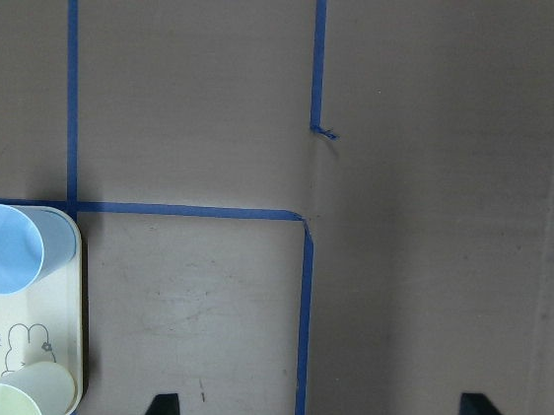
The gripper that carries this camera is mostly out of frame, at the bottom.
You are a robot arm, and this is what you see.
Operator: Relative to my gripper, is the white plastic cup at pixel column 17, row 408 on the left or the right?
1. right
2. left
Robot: 2
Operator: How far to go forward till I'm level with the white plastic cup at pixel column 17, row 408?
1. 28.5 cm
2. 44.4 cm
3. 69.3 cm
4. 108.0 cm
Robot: 1
